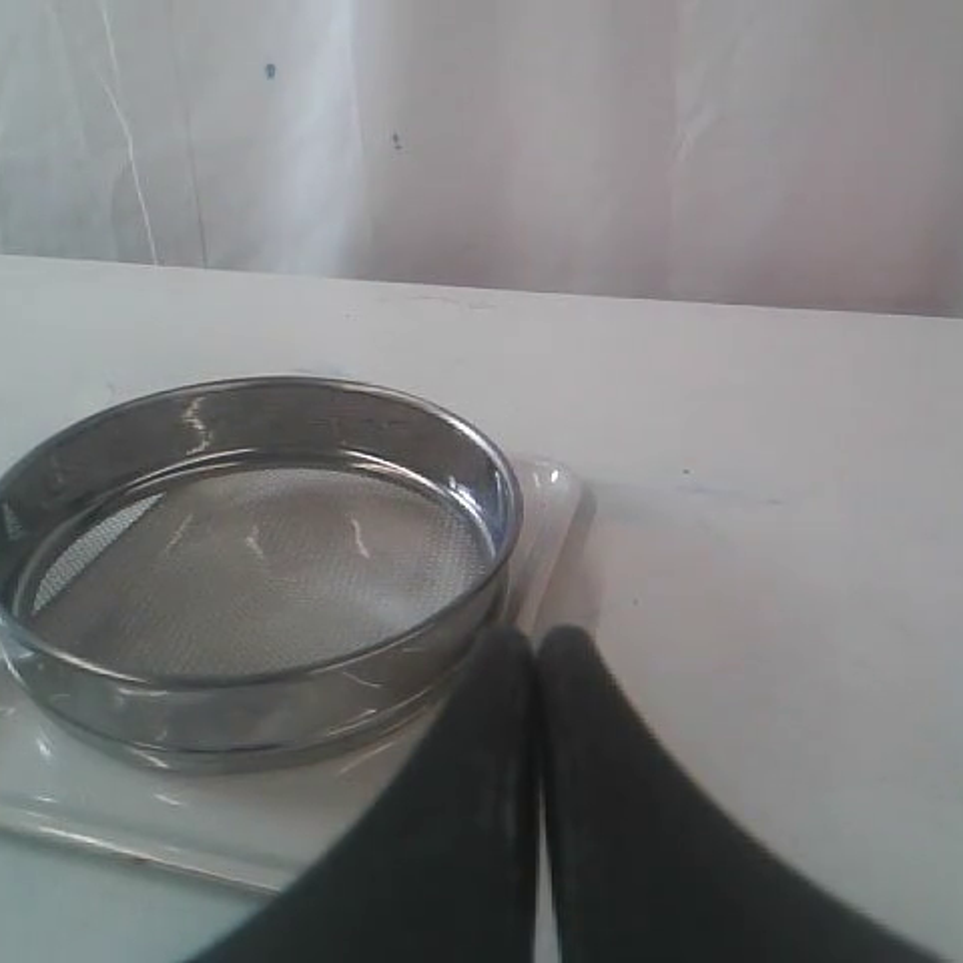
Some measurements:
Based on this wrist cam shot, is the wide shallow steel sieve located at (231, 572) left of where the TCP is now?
Yep.
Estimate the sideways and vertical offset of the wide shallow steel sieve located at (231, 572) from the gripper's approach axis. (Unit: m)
Left by 0.119 m / down by 0.124 m.
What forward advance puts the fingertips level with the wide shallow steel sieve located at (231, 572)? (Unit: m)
0.274 m.
